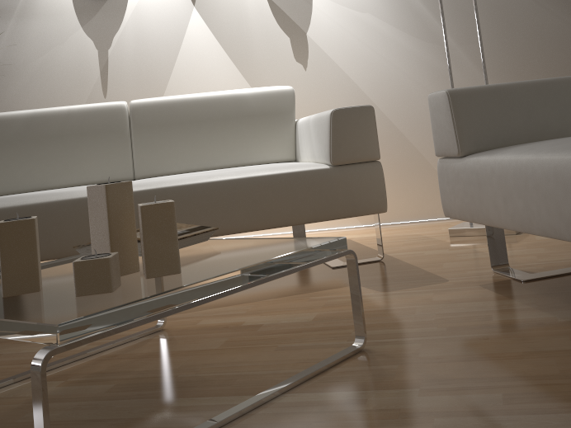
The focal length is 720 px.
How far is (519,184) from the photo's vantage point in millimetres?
1751

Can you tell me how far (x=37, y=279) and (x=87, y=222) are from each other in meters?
1.04

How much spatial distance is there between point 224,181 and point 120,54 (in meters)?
1.89

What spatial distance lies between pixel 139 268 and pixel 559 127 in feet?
4.30

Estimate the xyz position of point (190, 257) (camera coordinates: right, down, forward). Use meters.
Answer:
(-0.21, 0.09, 1.63)

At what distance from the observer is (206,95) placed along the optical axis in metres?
3.16

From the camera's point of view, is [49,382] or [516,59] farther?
[516,59]

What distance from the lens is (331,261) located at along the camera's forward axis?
2.86m

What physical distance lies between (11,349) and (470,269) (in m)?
1.40

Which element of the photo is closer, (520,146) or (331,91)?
(520,146)

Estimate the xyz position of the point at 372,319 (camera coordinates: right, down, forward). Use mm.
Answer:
(224, 264, 1943)

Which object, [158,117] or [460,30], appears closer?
[158,117]

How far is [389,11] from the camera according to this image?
365cm

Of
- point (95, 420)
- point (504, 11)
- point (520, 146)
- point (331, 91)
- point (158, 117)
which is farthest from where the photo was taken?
point (331, 91)

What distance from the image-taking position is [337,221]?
3859 millimetres

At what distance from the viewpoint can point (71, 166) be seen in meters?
3.01

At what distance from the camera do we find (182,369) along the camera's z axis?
1.72 m

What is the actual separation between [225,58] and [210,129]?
0.94 metres

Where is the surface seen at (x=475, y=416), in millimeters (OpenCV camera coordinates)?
(308, 320, 1248)

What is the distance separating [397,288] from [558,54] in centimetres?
186

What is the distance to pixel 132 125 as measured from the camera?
307 centimetres

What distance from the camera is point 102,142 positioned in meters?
3.04

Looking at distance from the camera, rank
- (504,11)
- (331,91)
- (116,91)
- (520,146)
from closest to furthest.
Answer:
(520,146), (504,11), (331,91), (116,91)
